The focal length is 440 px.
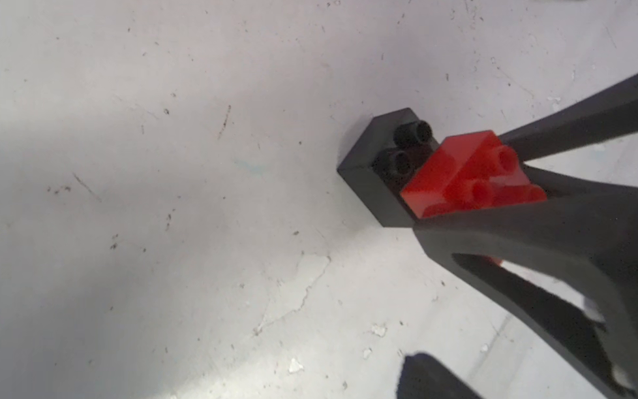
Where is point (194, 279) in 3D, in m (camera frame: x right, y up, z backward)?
(-0.043, -0.026, -0.151)

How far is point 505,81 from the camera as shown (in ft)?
0.830

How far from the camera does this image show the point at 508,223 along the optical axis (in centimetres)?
13.9

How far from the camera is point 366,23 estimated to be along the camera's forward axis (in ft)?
0.664

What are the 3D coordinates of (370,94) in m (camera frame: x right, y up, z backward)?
(0.021, 0.043, -0.201)

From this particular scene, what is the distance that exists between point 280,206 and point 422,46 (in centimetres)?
10.5

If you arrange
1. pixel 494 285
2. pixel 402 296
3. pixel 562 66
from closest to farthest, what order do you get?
pixel 494 285, pixel 402 296, pixel 562 66

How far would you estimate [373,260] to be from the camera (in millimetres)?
197

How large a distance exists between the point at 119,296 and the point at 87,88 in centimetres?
6.5

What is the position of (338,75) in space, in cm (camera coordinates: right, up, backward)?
(0.7, 5.0, -19.2)

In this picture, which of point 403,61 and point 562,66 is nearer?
point 403,61

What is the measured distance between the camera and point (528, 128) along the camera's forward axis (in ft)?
0.559

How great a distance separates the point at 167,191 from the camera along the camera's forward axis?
14.6cm

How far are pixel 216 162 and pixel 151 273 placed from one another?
4.3 centimetres

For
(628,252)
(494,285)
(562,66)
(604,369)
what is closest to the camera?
(628,252)

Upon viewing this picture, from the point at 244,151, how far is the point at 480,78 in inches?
5.35

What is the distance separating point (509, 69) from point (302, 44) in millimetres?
124

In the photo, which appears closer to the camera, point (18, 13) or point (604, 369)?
point (18, 13)

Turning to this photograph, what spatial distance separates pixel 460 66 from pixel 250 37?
11.4 cm

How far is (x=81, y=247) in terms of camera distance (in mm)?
129

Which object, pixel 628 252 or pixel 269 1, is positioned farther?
pixel 269 1

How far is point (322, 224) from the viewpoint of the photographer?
0.601ft

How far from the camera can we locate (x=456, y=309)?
222 mm
